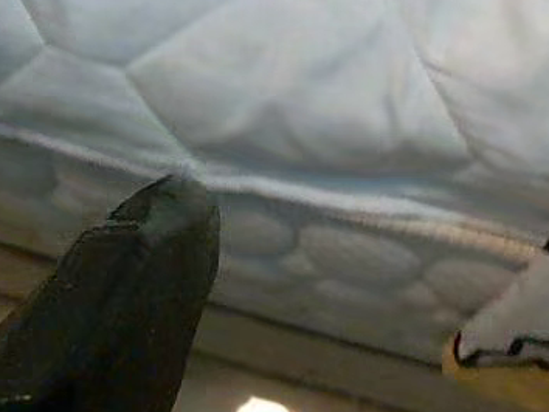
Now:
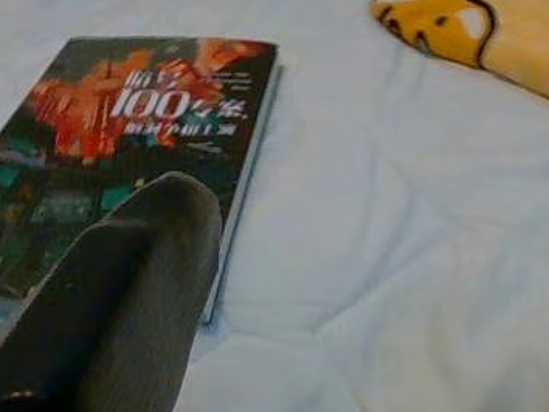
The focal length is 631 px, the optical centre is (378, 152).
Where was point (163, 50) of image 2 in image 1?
out of view
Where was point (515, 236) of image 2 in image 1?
out of view
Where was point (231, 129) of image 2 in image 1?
out of view
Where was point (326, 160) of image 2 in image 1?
out of view
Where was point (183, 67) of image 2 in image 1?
out of view
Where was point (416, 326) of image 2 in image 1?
out of view
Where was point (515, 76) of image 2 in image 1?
out of view
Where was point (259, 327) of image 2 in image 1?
out of view
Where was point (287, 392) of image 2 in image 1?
[345, 28]
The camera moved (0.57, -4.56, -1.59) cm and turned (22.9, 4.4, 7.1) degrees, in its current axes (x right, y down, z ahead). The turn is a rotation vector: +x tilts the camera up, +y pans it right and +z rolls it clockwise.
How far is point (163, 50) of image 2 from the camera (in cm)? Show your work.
In image 1: out of view, so can't triangulate
Depth by eye ≈ 40.2 cm
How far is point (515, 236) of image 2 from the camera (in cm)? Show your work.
In image 1: out of view, so can't triangulate
Depth by eye ≈ 29.8 cm
